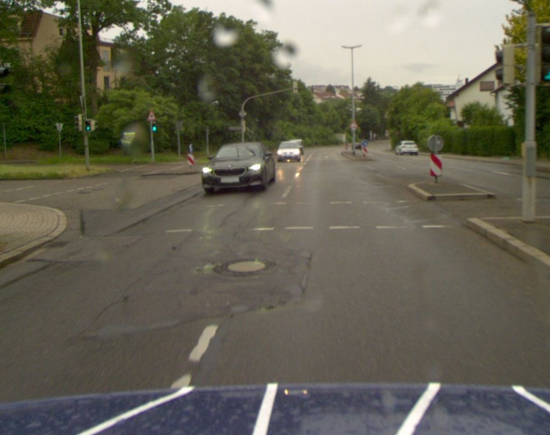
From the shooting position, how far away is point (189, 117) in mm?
49760

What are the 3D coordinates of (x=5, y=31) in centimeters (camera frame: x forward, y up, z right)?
(3599, 1460, -2124)

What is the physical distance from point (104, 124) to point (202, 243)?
31.4 meters

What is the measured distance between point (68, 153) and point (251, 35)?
88.2ft

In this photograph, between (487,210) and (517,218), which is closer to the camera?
(517,218)

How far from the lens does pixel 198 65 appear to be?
53296mm

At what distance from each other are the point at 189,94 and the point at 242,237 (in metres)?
47.3

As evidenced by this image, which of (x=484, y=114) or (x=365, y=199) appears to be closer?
(x=365, y=199)

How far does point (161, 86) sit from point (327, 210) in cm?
4398

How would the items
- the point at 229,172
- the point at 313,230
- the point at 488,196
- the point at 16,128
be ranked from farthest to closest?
the point at 16,128 > the point at 229,172 > the point at 488,196 > the point at 313,230

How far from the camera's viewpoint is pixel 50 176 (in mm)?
22979

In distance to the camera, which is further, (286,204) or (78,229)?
(286,204)

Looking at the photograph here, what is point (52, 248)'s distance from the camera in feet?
26.9

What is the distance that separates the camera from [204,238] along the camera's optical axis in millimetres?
8400

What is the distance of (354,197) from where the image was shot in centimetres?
1254

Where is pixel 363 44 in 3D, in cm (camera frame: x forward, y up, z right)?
(4333, 1630, 841)

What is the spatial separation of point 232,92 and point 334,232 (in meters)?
49.1

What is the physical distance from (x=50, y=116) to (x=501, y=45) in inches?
1387

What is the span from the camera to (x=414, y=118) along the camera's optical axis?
201 ft

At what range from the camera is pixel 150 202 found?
1370 centimetres

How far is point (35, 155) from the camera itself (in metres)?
39.5

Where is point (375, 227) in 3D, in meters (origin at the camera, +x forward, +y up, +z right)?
(8.67, -0.14, 1.80)

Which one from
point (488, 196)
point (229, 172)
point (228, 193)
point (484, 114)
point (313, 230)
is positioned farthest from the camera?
point (484, 114)
